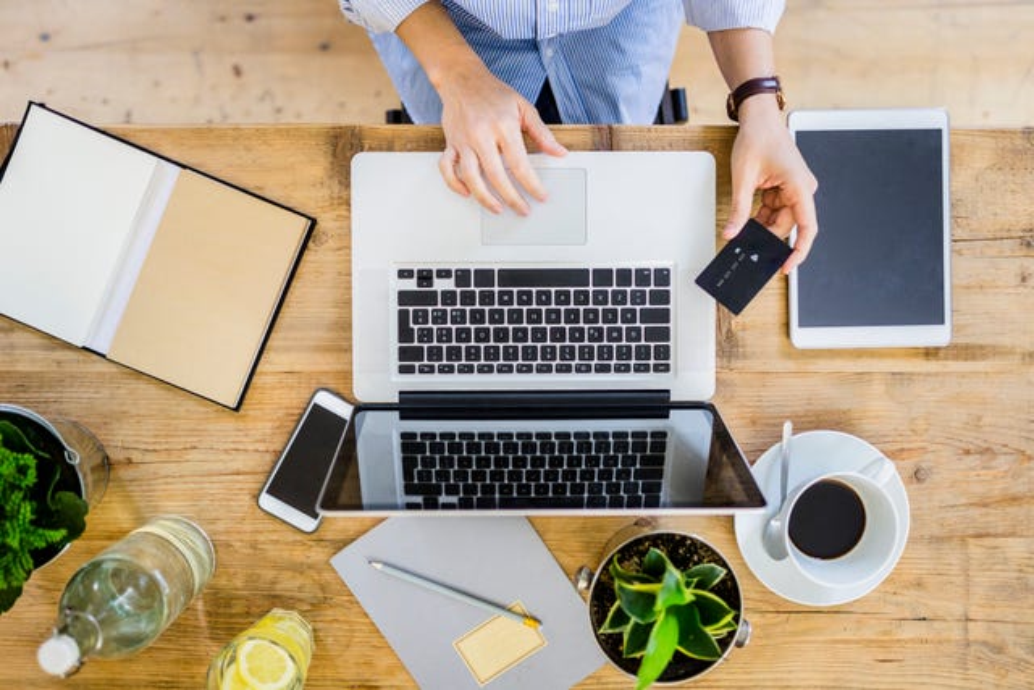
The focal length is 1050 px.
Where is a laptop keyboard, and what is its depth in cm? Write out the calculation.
Location: (533, 320)
Opposite edges: (398, 320), (669, 320)
Size in the image = 669 − 398 = 271 px
True size ≈ 27.0 cm
Distance from the camera = focal length × true size ÷ size in the image = 1050 × 27.0 ÷ 271 = 104.6 cm
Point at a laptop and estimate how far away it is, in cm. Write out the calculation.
Location: (537, 343)
Opposite edges: (353, 340), (714, 346)
Size in the image = √((714 − 353)² + (346 − 340)²) = 361 px
True size ≈ 36.0 cm
Distance from the camera = focal length × true size ÷ size in the image = 1050 × 36.0 ÷ 361 = 104.7 cm
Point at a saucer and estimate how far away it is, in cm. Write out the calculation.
Location: (802, 471)
Opposite edges: (790, 600), (834, 432)
Size in the image = √((834 − 790)² + (600 − 432)²) = 174 px
True size ≈ 17.3 cm
Distance from the camera = focal length × true size ÷ size in the image = 1050 × 17.3 ÷ 174 = 104.4 cm
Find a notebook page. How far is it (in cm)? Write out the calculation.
Location: (209, 288)
Opposite edges: (172, 382), (246, 194)
Size in the image = √((246 − 172)² + (382 − 194)²) = 202 px
True size ≈ 20.2 cm
Distance from the camera = focal length × true size ÷ size in the image = 1050 × 20.2 ÷ 202 = 105.0 cm
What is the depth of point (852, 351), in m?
1.068
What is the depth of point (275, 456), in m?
1.065
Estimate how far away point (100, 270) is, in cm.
104.8
